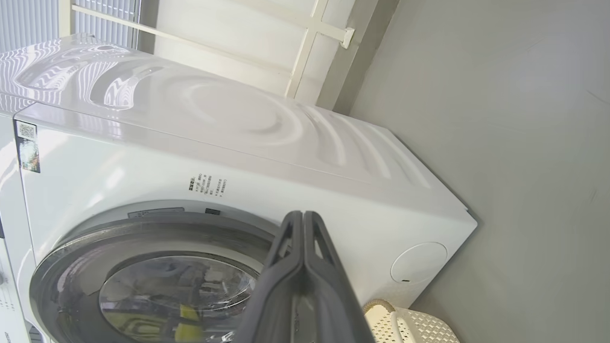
> Which is more close to camera, pixel (238, 3) or pixel (128, 148)?
Pixel (128, 148).
> Depth of pixel (168, 158) from the viewer, in m?
0.337m.
> What's the distance to pixel (202, 188) from the camera position, in m?
0.362m.
> For this image, determine the depth of pixel (451, 180). I need it in m.
Somewhere near 0.574m.
> Distance of pixel (384, 249) from the lens, in m?
0.468m, roughly.
> From the camera's point of view, is pixel (99, 123) more than 0.51m away? (Y/N)
N
> Distance from pixel (238, 3) to pixel (451, 180), in m?
Close to 0.841m.
